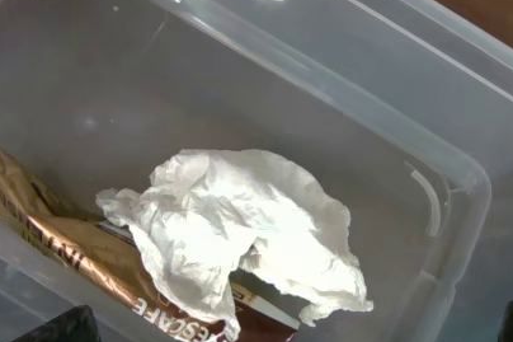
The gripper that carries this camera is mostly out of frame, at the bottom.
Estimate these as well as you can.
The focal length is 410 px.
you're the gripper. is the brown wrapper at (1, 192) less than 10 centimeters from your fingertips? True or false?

False.

